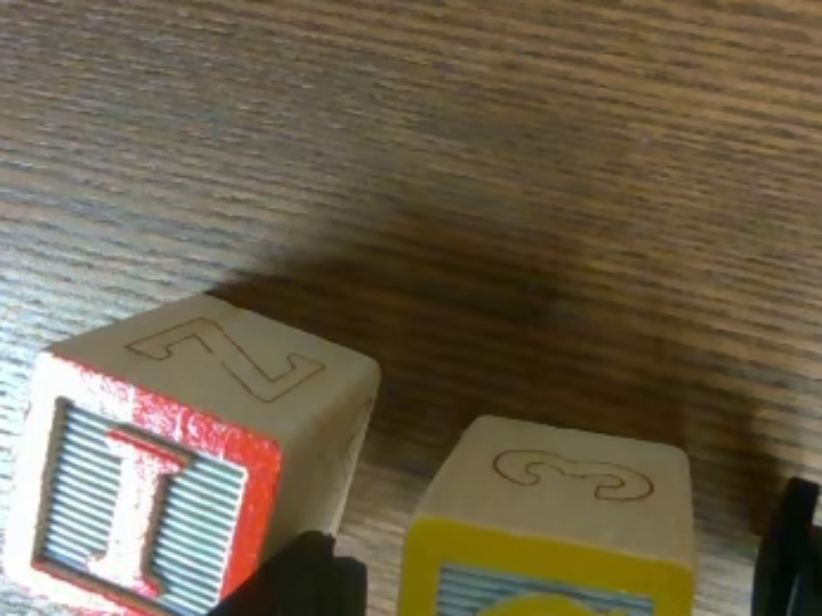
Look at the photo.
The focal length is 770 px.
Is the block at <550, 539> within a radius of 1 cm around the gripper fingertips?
No.
